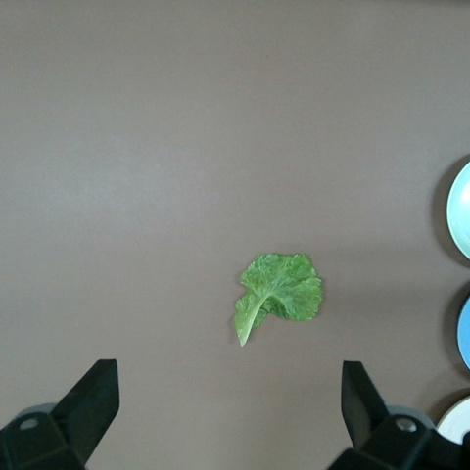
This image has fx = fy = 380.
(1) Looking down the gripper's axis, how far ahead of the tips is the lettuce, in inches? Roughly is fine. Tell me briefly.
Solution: 17 inches forward.
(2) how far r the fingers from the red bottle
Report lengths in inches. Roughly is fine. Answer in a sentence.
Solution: There isn't a red bottle in this view.
